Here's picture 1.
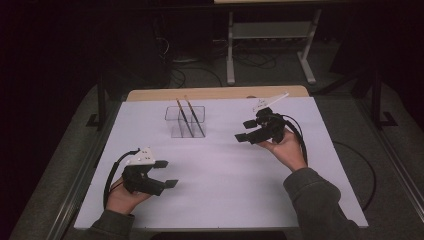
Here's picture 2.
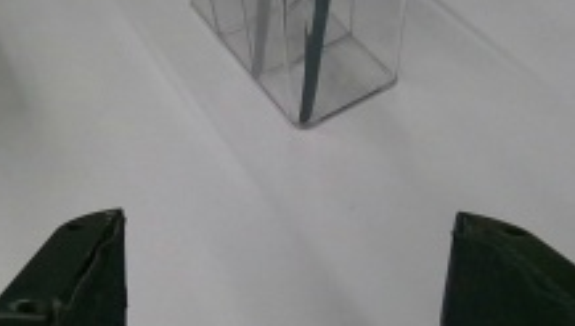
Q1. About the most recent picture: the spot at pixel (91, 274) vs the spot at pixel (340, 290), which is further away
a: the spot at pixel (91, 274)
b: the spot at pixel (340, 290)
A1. b: the spot at pixel (340, 290)

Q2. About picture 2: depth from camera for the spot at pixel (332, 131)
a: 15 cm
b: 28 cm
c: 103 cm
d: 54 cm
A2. b: 28 cm

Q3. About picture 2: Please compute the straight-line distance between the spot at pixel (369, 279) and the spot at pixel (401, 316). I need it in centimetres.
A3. 2 cm.

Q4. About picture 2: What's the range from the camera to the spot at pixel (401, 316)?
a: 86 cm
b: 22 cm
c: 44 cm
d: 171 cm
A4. b: 22 cm

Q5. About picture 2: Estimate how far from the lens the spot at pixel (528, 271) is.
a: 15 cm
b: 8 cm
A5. b: 8 cm

